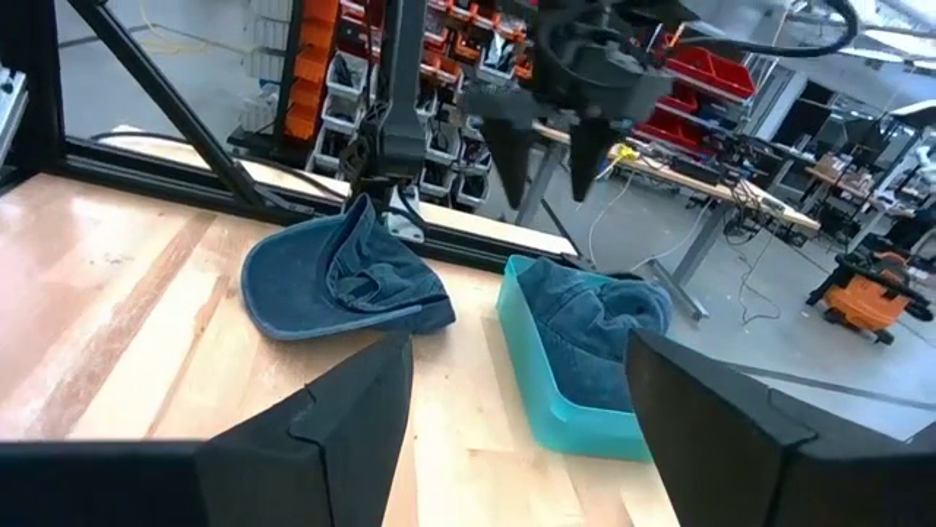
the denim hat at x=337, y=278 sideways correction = 15.9 cm left
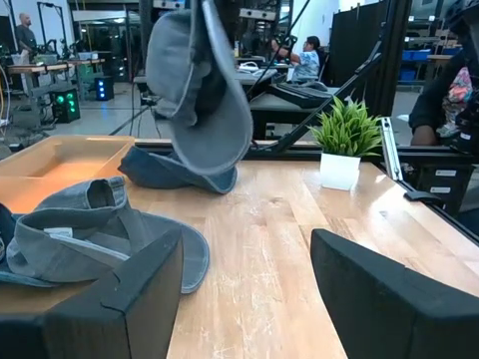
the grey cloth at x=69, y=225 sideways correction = 17.5 cm left
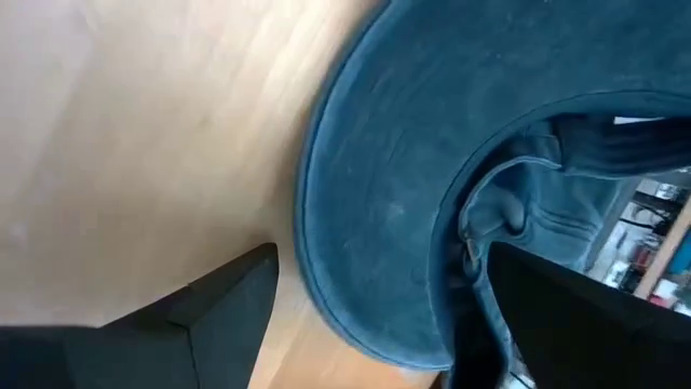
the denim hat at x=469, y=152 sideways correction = 3.8 cm right
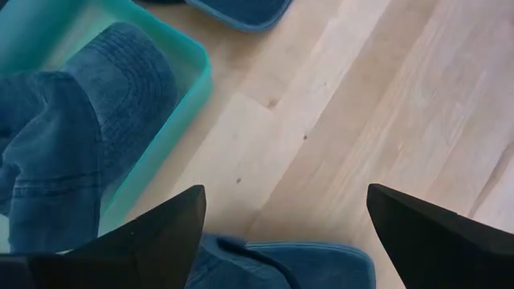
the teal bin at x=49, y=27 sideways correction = 23.5 cm left
